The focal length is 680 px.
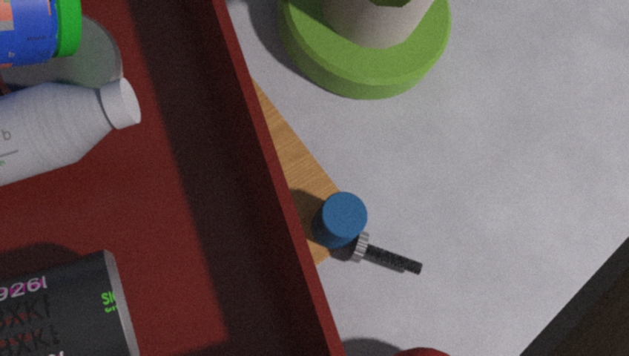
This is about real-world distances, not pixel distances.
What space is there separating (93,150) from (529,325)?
1.170 feet

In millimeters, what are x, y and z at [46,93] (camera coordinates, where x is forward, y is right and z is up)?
(413, -163, 51)

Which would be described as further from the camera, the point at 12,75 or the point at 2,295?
the point at 12,75

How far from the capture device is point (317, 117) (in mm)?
546

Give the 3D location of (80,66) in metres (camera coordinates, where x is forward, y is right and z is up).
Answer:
(0.476, -0.164, 0.078)

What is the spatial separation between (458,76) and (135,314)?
330 mm

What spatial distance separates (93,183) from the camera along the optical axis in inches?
19.17

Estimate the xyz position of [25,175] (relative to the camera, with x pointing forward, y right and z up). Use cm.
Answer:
(42.8, -18.2, 0.2)

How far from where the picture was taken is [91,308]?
15.34 inches

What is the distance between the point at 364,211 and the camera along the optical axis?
1.594 feet

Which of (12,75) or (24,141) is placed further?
(12,75)

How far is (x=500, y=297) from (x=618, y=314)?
0.680 meters

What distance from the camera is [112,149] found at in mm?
498

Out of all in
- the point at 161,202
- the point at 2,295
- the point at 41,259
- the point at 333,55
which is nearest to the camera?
the point at 2,295

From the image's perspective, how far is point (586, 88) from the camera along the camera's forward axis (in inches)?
24.09

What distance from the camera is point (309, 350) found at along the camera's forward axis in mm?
463

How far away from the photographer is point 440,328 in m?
0.512

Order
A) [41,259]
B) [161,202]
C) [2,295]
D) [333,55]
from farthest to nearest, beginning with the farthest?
[333,55]
[161,202]
[41,259]
[2,295]

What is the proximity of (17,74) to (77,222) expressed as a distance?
0.109 metres

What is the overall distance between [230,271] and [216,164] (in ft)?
0.268

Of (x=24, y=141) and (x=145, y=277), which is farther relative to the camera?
(x=145, y=277)

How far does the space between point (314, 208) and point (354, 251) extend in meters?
0.050

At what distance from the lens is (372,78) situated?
52.8 cm
